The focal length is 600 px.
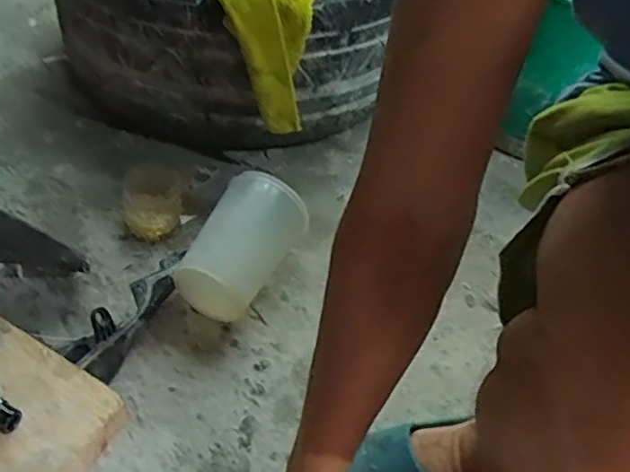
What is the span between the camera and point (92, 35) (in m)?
0.807

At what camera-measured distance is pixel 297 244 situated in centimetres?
75.6

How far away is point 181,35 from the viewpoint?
0.769 m

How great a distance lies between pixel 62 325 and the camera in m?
0.680

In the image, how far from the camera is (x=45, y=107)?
3.010ft

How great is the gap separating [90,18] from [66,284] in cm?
36.5

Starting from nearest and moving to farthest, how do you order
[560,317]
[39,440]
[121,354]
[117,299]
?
[39,440]
[560,317]
[121,354]
[117,299]

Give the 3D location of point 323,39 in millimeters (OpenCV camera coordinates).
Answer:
(8, -261, 808)

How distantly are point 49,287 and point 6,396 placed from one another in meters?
0.523

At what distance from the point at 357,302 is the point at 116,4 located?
0.579 m

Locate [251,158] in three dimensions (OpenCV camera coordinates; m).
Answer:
(-0.098, -0.117, 0.900)

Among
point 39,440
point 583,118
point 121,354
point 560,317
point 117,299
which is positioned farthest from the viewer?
point 117,299

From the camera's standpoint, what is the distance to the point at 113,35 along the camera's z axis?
2.556 ft

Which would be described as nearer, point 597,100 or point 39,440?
point 39,440

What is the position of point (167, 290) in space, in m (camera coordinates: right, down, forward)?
(-0.173, 0.064, 0.688)

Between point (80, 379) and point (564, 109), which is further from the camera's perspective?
point (564, 109)

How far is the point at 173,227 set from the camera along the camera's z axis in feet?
2.593

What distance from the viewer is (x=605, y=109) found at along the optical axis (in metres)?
0.397

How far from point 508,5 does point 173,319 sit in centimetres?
53.6

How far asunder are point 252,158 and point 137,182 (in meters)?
0.186

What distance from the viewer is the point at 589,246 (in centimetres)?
28.6

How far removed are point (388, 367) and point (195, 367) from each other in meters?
0.314

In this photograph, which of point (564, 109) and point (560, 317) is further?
point (564, 109)
